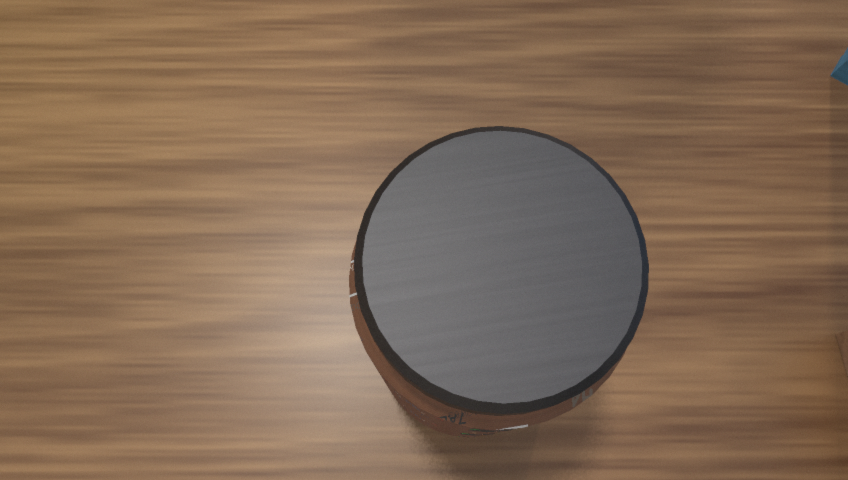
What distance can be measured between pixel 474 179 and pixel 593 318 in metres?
0.039

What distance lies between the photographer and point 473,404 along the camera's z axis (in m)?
0.161

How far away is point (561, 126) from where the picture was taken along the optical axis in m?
0.331

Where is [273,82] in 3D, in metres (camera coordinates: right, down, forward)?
(-0.064, -0.067, 0.337)

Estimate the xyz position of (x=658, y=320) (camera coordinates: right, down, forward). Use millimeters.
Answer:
(92, 32, 310)

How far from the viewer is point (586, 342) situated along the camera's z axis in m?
0.163

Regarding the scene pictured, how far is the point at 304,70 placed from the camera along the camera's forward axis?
1.110 feet

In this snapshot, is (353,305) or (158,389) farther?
(158,389)

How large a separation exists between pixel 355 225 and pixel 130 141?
4.01 inches

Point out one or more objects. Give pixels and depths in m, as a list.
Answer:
- jar [497,280]: 0.166 m

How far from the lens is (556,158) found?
0.173m

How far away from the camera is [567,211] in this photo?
0.170 meters

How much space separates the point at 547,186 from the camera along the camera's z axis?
0.172 metres

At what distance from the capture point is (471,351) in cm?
16.3

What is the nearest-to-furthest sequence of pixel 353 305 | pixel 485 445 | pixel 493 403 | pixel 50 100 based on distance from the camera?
pixel 493 403 → pixel 353 305 → pixel 485 445 → pixel 50 100

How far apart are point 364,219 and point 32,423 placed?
202 mm

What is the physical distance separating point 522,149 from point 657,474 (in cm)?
17.5

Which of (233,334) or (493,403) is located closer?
(493,403)
